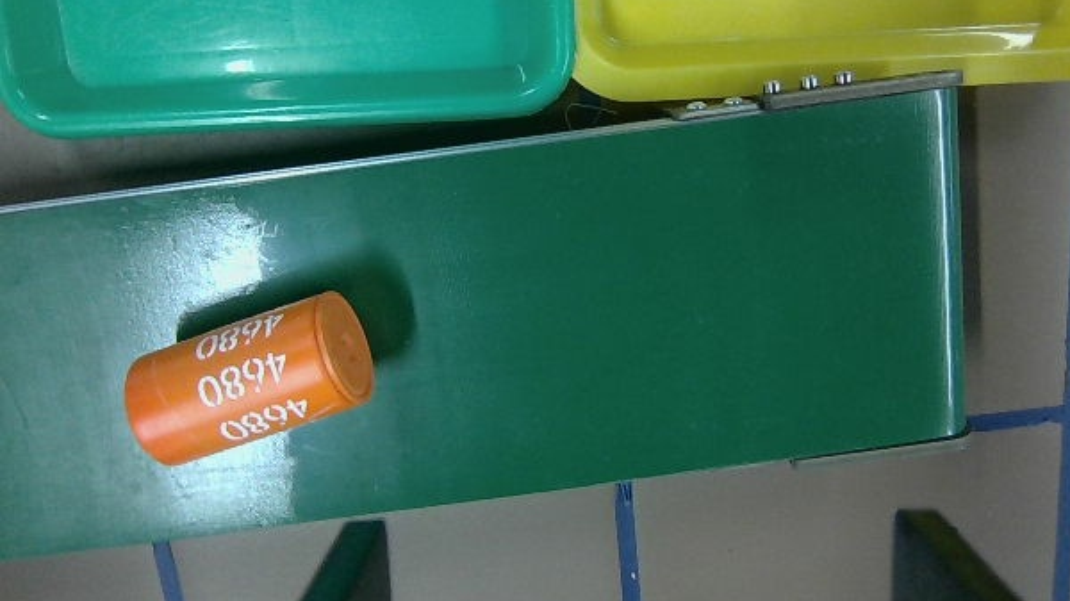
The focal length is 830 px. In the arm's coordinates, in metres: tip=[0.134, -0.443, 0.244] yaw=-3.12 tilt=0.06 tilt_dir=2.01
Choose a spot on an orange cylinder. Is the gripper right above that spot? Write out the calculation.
Orange cylinder: at (288, 368)
Spot straight below the gripper: (593, 303)
Offset right in the image ≈ -0.115 m
Offset up in the image ≈ -0.014 m
Image right, in the arm's axes = (cos(yaw), sin(yaw)) = (cos(-3.12), sin(-3.12)) = (-1.000, -0.022)
Image up, in the arm's axes = (-sin(yaw), cos(yaw)) = (0.022, -1.000)
Move = offset right × image right + offset up × image up = -0.115 × (-1.000, -0.022) + (-0.014) × (0.022, -1.000) = (0.115, 0.017) m
Goal = tip + move = (0.134, -0.443) + (0.115, 0.017) = (0.249, -0.426) m
Length of the move = √(0.115² + 0.017²) = 0.116 m
Lined up (within 0.02 m)? 0.116 ≥ 0.02, so no
